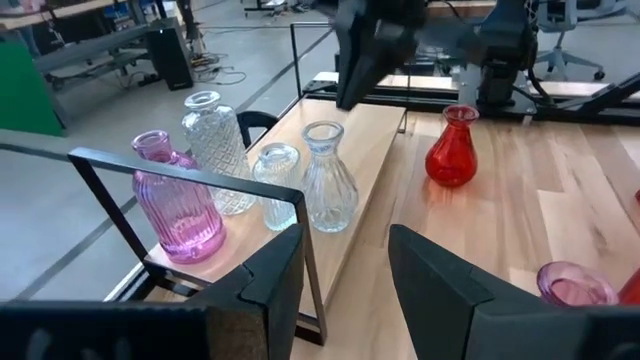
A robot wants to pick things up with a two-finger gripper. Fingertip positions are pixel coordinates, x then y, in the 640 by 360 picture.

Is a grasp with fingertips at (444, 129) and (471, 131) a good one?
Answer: No

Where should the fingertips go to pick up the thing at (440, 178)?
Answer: [[436, 131], [479, 135]]

